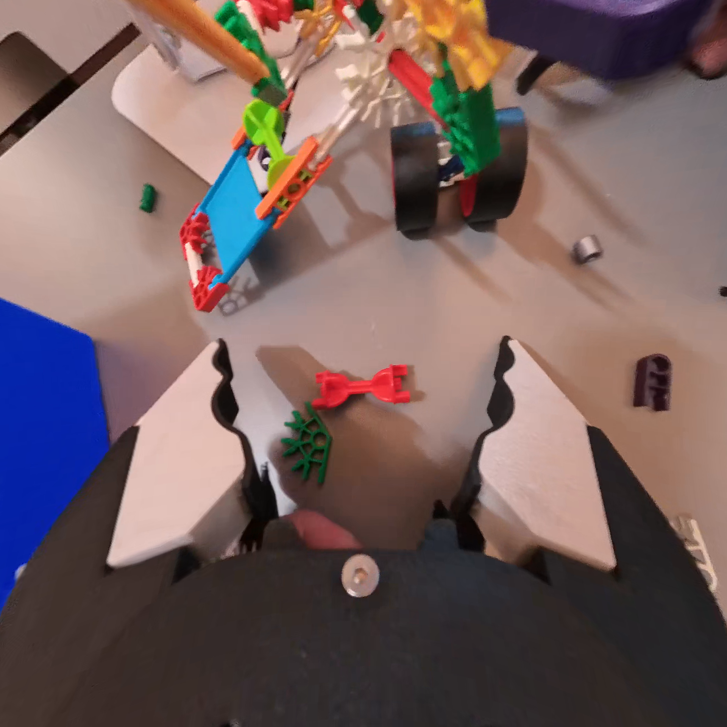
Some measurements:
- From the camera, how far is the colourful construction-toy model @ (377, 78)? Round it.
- about 10 centimeters
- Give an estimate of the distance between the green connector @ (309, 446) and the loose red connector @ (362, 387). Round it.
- about 4 centimeters
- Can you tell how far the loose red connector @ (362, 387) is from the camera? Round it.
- about 14 centimeters
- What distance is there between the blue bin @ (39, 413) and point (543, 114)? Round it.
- about 29 centimeters
